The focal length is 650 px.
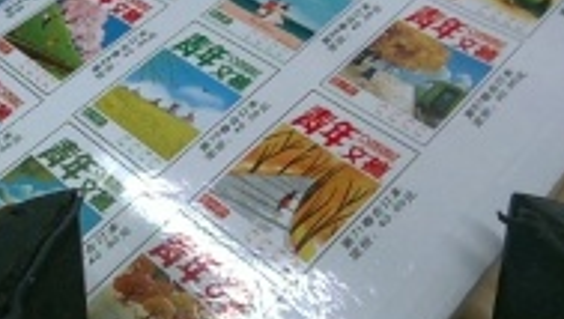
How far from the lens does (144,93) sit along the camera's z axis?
13.3 cm

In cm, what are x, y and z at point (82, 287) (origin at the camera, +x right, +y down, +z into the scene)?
(-2.9, 1.8, 9.0)

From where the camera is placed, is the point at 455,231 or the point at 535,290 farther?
the point at 455,231

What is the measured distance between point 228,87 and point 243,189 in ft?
0.082

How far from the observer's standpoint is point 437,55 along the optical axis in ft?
0.443

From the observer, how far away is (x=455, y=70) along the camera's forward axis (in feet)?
0.434

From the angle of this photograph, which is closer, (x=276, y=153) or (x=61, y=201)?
(x=61, y=201)

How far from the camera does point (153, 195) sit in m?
0.118

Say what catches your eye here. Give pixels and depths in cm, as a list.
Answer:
- book (204, 61): 13.7 cm

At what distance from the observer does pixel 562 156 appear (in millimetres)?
107

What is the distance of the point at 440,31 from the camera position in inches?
5.46

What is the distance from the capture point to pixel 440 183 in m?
0.117

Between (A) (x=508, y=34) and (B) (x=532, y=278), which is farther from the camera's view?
(A) (x=508, y=34)

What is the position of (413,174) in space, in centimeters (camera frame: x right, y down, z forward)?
(2.3, 0.3, 11.9)

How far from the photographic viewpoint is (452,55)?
0.135 meters

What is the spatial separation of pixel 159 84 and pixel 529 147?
0.072m

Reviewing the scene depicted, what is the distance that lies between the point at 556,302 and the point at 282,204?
0.165 feet

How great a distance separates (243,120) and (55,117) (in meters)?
0.039
